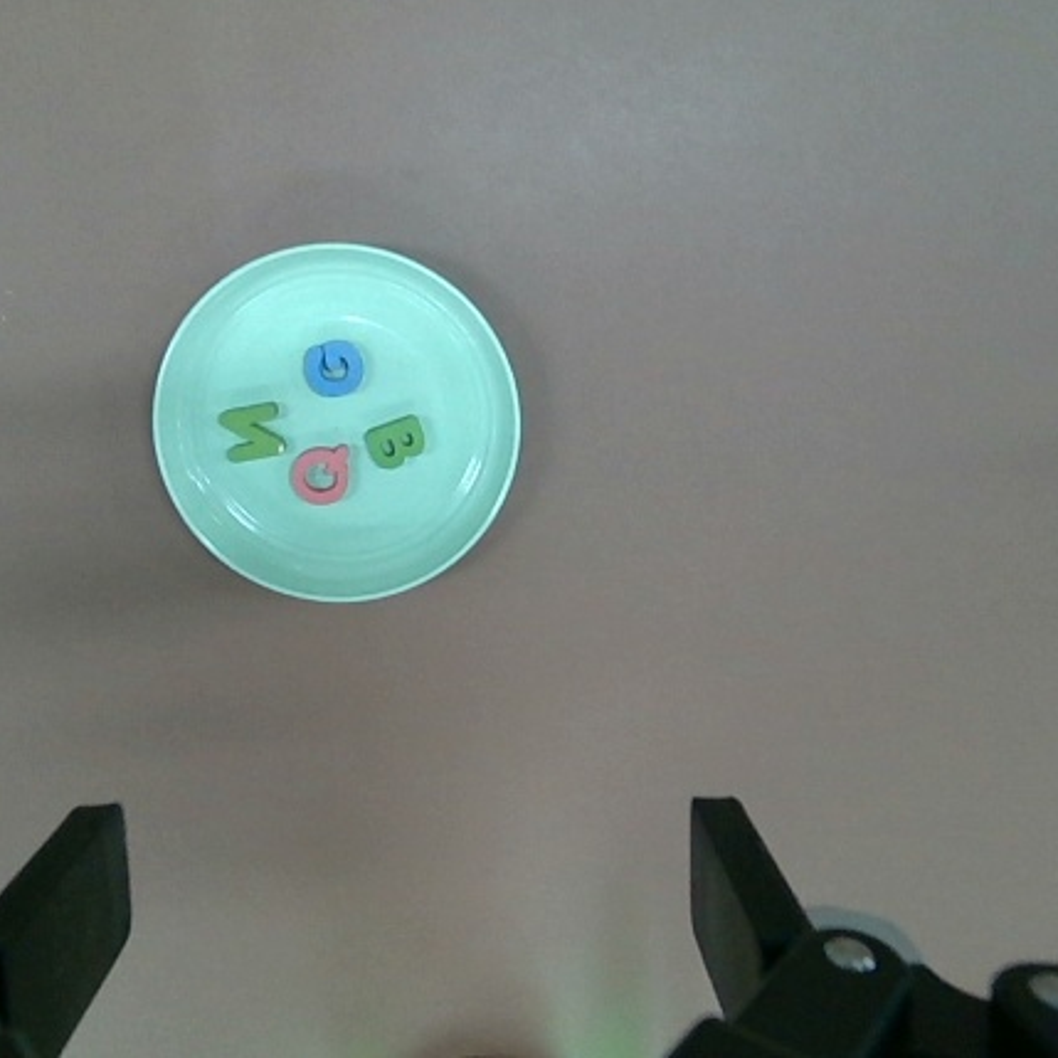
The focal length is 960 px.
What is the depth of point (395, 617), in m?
0.576
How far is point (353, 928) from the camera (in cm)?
62.8
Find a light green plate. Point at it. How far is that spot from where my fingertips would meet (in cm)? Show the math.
Where the fingertips would meet: pixel (409, 817), depth ~ 16.4 cm
Light green plate: pixel (336, 410), depth ~ 54.0 cm
Ahead = object depth - fingertip depth = 54.0 - 16.4 = 37.6 cm
Right of the fingertips ~ -6.6 cm
Down from the fingertips ~ -9.3 cm
Total distance = sqrt(ahead**2 + right**2 + down**2) = sqrt(37.6**2 + (-6.6)**2 + (-9.3)**2) = 39.3 cm
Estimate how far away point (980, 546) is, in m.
0.582
